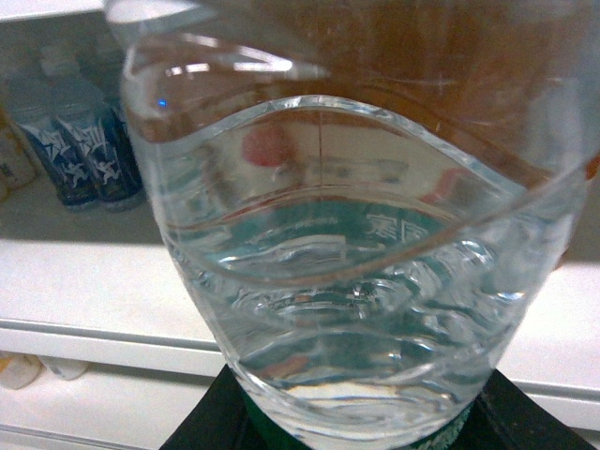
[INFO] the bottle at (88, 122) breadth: 3 in
